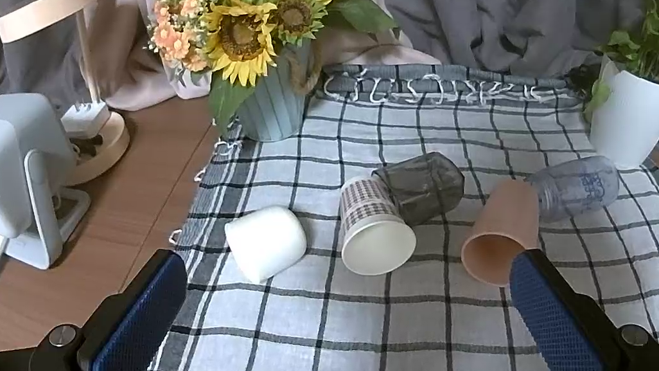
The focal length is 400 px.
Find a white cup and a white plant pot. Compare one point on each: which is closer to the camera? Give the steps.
White cup: at (376, 238), depth ≈ 36.5 cm
White plant pot: at (632, 119), depth ≈ 45.2 cm
Comparison: 36.5 < 45.2
Closer: white cup
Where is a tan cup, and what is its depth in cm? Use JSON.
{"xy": [504, 230], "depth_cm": 33.9}
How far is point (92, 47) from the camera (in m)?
0.61
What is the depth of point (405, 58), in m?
0.68
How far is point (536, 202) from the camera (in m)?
0.40
